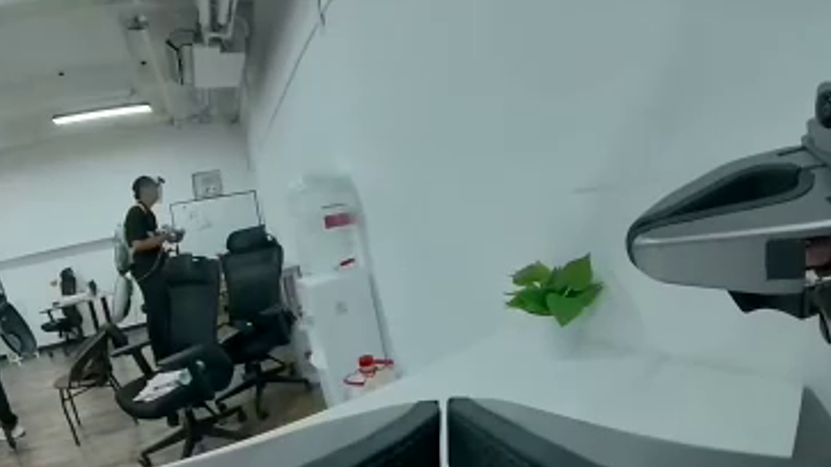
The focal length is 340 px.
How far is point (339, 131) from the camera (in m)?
1.600
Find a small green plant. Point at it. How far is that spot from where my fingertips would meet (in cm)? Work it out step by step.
Where the fingertips would meet: pixel (456, 392), depth ≈ 11.0 cm
Small green plant: pixel (559, 294), depth ≈ 59.5 cm
Ahead = object depth - fingertip depth = 59.5 - 11.0 = 48.5 cm
Right of the fingertips ≈ 22.1 cm
Down from the fingertips ≈ 5.5 cm
Distance = √(ahead² + right² + down²) = √(48.5² + 22.1² + 5.5²) = 53.6 cm
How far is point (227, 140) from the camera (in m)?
4.453
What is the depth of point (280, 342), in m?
2.032
